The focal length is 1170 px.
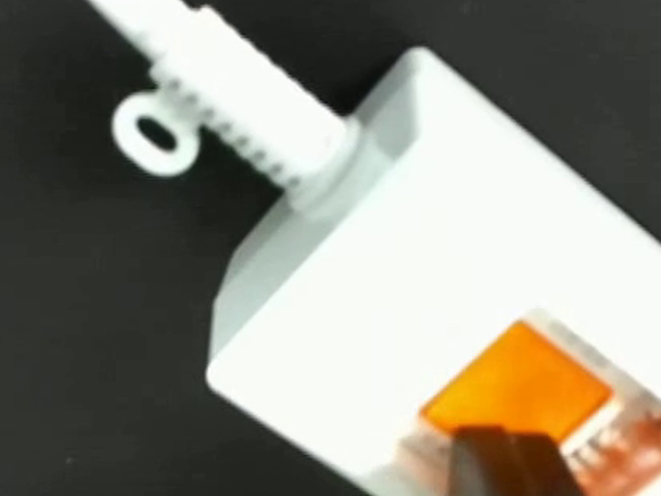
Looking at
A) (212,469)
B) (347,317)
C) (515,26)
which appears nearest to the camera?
(347,317)

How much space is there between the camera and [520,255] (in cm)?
15.8

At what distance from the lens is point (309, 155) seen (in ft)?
0.544

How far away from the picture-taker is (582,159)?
0.191m

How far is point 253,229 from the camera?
0.189 m

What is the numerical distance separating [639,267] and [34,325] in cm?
10.5

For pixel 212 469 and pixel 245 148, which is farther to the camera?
pixel 212 469

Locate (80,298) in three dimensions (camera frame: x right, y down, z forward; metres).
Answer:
(-0.044, 0.009, 0.204)

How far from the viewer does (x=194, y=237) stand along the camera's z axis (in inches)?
7.84

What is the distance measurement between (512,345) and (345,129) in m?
0.039

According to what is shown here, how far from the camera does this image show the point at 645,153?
0.190m

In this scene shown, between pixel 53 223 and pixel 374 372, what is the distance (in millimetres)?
66

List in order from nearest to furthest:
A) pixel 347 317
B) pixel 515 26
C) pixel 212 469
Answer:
pixel 347 317
pixel 515 26
pixel 212 469

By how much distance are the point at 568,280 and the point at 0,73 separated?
0.309 feet

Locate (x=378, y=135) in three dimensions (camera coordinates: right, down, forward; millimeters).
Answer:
(7, -16, 169)

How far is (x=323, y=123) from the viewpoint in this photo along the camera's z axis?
0.546ft

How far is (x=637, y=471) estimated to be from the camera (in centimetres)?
16.9

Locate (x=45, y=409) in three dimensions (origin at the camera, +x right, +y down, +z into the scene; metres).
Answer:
(-0.054, 0.030, 0.215)

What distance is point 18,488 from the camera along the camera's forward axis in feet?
0.736

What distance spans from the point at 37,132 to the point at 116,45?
20mm

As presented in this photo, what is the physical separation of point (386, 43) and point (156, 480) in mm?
96

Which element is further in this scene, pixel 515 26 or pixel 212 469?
pixel 212 469
